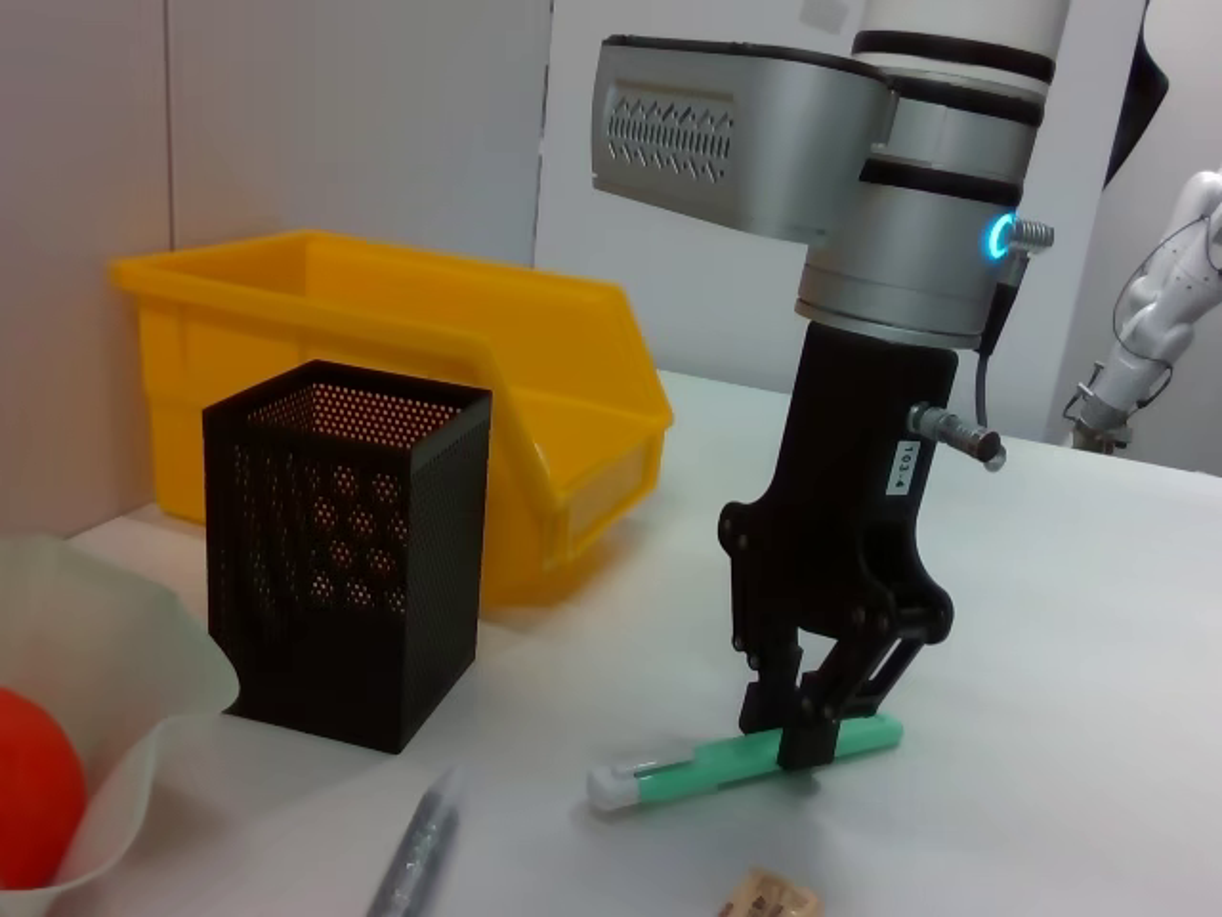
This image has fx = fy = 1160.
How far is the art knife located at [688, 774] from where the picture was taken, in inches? 14.7 in.
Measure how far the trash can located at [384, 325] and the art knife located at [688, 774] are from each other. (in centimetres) 20.8 cm.
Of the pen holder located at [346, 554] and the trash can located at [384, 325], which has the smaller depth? The pen holder.
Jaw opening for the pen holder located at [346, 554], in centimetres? 9.7 cm.
